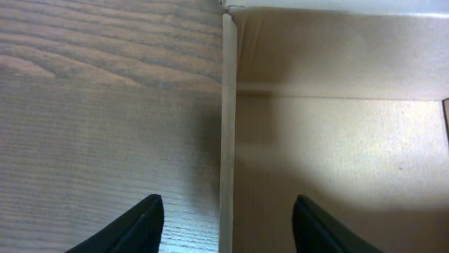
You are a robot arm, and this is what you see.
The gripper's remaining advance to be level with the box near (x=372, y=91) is 101 millimetres.
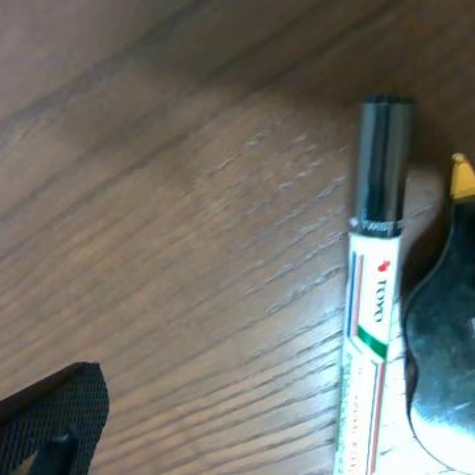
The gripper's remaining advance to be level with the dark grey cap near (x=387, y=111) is 41 millimetres.
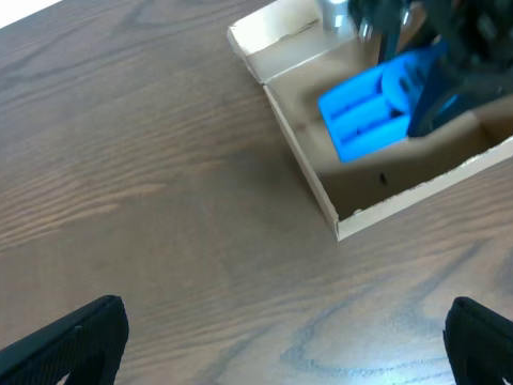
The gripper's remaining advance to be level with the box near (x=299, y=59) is 372 millimetres.
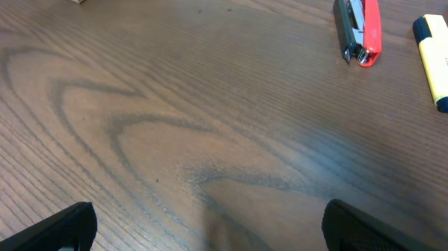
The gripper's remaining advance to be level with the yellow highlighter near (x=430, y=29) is 190 millimetres.
